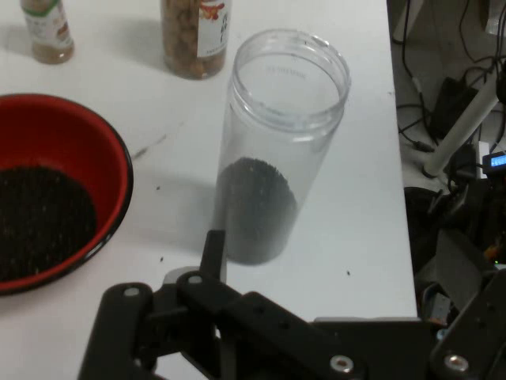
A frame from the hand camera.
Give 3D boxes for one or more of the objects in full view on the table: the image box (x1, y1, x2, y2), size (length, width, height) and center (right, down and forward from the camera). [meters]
1. clear plastic jar: [213, 30, 350, 264]; [0.062, 0.058, 0.175]; [0.009, -0.012, 0.315] m

